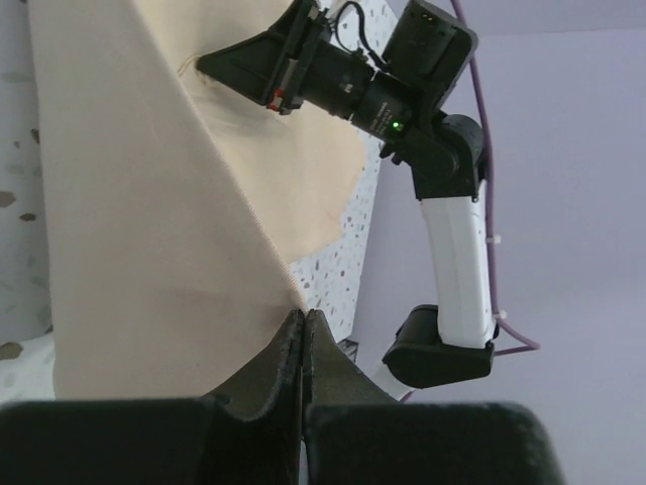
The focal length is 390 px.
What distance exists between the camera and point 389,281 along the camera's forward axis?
932mm

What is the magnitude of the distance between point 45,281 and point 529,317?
81.9 cm

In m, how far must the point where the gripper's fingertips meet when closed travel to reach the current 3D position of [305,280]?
0.537

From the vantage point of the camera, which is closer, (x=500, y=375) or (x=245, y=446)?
(x=245, y=446)

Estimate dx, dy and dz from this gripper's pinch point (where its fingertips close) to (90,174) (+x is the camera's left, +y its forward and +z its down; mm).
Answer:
(129, 76, -66)

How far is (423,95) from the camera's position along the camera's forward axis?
1.147 feet

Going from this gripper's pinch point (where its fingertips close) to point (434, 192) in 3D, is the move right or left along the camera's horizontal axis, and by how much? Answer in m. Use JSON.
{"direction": "right", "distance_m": 0.108}

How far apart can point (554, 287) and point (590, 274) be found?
0.068 m

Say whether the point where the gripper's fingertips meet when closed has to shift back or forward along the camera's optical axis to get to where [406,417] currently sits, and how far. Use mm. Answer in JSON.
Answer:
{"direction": "back", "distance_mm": 116}

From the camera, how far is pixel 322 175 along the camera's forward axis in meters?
0.654

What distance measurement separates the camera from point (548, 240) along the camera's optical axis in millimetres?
786

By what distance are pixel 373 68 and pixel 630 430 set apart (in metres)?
0.822

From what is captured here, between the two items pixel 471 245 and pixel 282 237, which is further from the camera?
pixel 282 237

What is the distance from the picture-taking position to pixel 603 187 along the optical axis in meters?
0.739

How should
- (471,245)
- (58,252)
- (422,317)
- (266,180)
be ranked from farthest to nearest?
1. (422,317)
2. (266,180)
3. (471,245)
4. (58,252)

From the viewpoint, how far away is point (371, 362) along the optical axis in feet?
3.206

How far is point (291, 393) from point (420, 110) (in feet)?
1.077

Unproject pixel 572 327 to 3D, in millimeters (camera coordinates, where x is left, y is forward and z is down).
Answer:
(-482, 772, 162)

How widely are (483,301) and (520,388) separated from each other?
531 mm

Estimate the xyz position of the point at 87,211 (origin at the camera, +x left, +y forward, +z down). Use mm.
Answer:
(140, 225, -20)

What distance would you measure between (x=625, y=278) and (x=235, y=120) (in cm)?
75.0

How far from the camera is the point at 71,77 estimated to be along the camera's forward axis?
230 millimetres

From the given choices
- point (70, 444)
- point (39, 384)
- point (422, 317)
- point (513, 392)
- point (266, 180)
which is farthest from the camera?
point (513, 392)

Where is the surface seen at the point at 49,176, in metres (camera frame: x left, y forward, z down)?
(0.180, 0.250, -0.045)

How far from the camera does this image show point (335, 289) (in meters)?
0.813

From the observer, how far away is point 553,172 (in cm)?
77.5

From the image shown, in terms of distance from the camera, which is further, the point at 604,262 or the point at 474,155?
the point at 604,262
